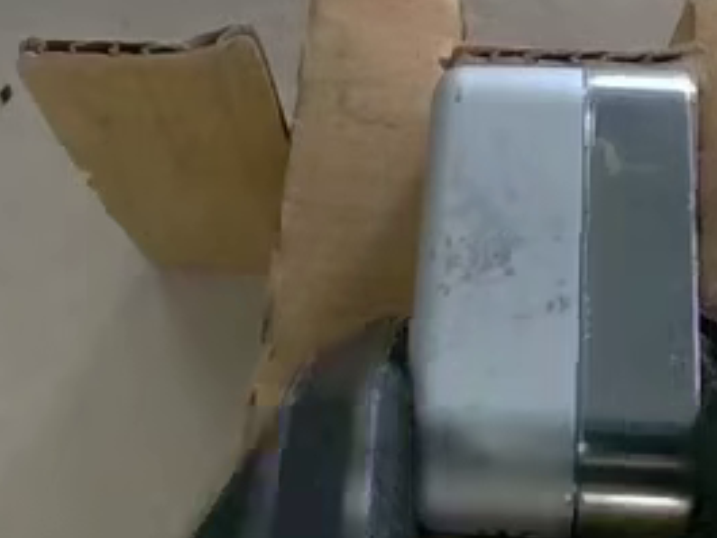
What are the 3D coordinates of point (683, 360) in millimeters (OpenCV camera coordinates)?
(24, 7, 78)

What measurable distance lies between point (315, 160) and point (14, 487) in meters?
0.060

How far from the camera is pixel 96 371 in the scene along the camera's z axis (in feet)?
0.454

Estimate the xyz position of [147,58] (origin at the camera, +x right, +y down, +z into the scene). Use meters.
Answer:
(-0.020, -0.020, 0.103)

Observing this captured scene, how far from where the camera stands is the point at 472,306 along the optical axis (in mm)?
82

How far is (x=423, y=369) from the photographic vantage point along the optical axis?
0.081 metres

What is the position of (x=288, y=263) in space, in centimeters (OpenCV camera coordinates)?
(-0.6, -0.1, 10.2)

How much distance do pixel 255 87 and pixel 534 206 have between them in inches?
1.34

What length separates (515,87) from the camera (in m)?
0.092

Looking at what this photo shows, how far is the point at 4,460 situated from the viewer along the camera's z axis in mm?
136

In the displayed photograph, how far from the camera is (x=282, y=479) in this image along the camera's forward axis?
0.235 feet

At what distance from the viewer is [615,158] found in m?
0.087

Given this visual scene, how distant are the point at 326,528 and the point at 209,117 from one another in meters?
0.055

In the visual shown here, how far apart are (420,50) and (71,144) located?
3.8cm

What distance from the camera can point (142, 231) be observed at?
0.428 ft

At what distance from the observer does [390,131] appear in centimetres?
10.8

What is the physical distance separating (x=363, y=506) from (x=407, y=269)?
36mm
